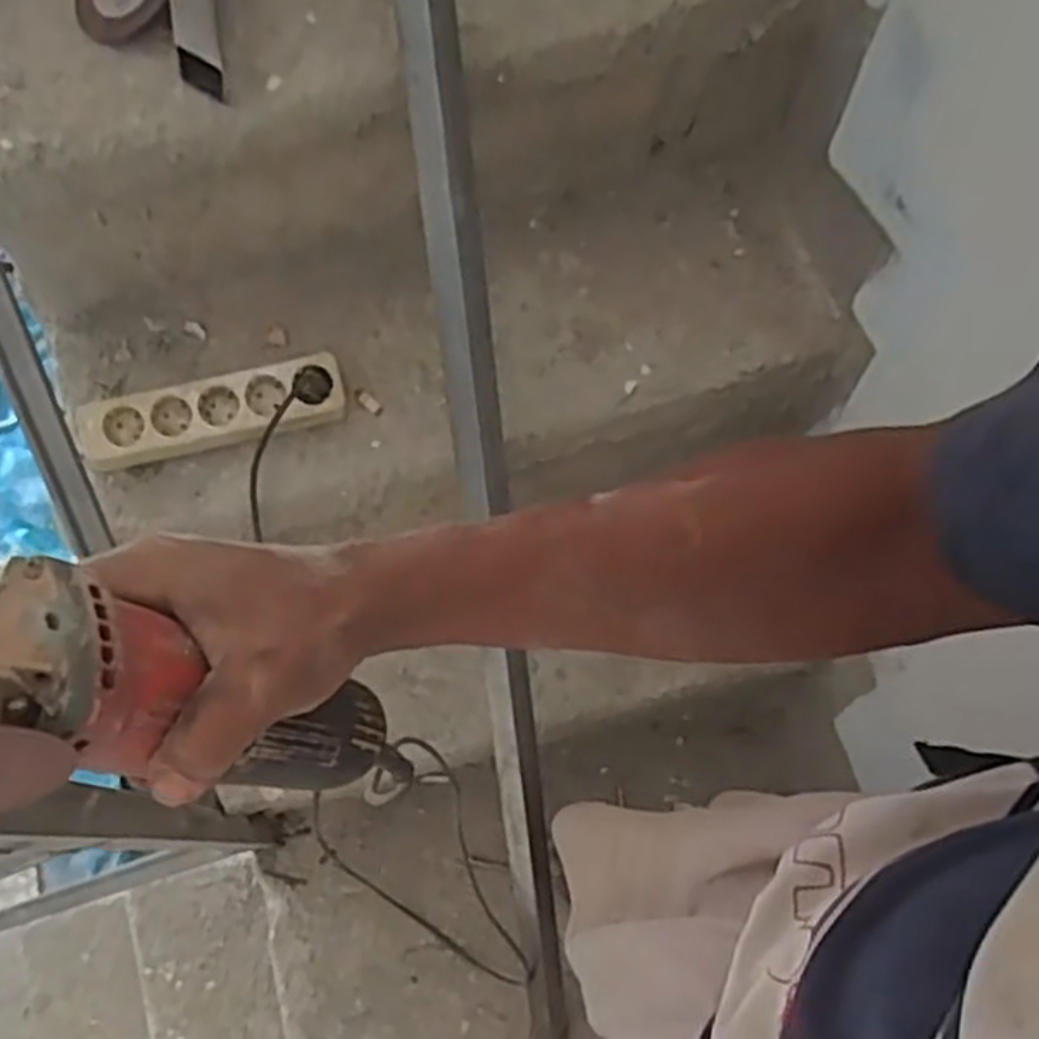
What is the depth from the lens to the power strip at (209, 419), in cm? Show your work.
Opposite edges: (75, 441), (344, 384)
Physical size across the view ~ 25.7 cm
Size in pixels = sqrt((344 - 75)**2 + (441 - 384)**2) = 275 px
Focal length ~ 1000 px
Depth = focal length * physical size / size in pixels = 1000 * 25.7 / 275 = 93.5 cm
